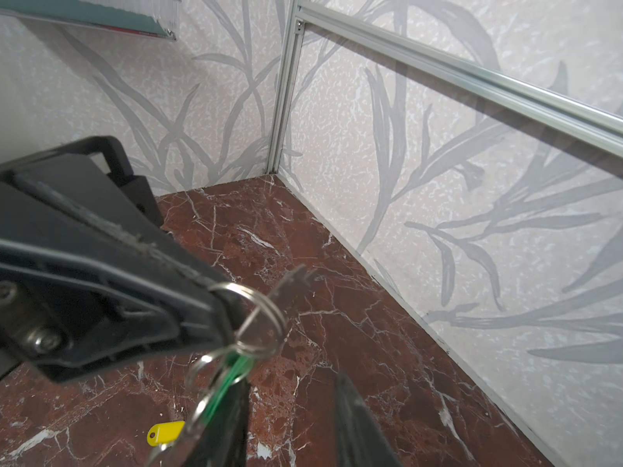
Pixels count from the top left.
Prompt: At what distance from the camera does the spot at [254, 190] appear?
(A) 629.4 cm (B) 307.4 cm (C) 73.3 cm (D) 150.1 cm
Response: (C)

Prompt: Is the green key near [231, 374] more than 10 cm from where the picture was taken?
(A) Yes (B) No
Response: (B)

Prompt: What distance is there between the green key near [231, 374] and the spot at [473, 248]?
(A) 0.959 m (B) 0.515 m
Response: (B)

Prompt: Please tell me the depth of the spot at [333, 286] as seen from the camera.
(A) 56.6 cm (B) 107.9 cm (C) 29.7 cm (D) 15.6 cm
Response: (A)

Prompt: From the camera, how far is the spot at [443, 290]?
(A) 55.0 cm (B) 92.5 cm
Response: (A)

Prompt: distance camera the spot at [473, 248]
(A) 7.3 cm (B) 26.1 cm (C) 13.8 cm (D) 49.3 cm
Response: (D)

